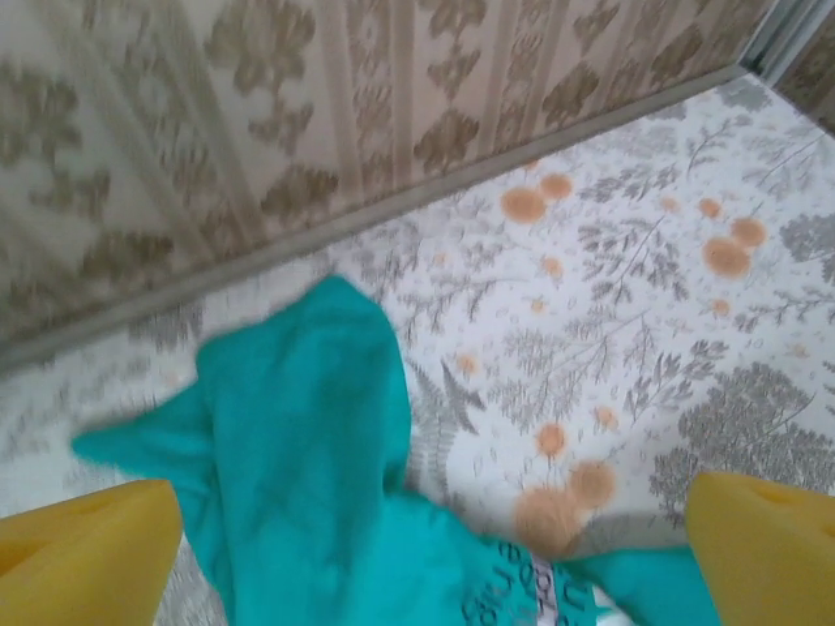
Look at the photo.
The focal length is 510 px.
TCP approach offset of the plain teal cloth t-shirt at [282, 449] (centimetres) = 18.0
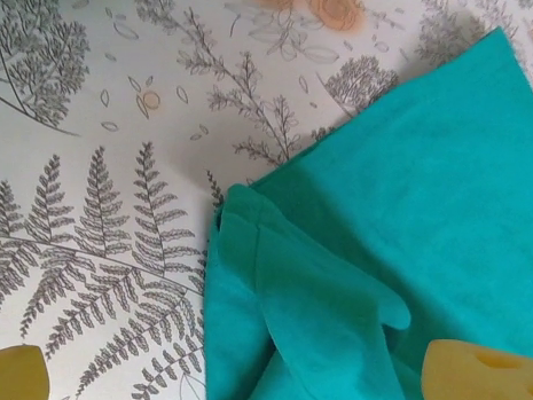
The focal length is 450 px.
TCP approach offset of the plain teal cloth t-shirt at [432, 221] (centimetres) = 13.9
